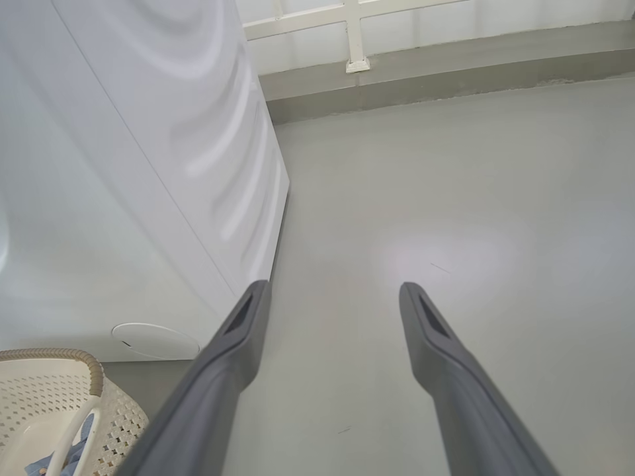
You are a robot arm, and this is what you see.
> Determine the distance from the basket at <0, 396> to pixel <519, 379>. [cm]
64.5
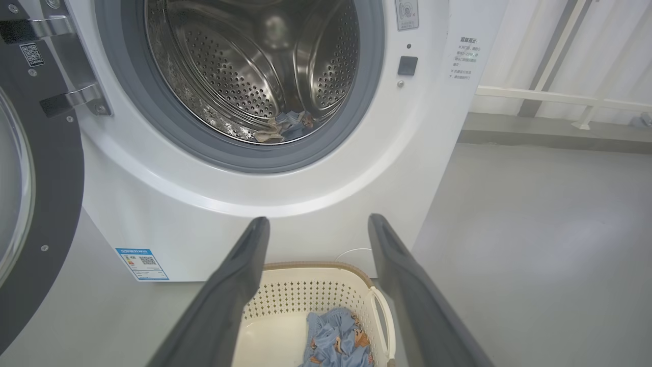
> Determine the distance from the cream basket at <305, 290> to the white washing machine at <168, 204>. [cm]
27.7
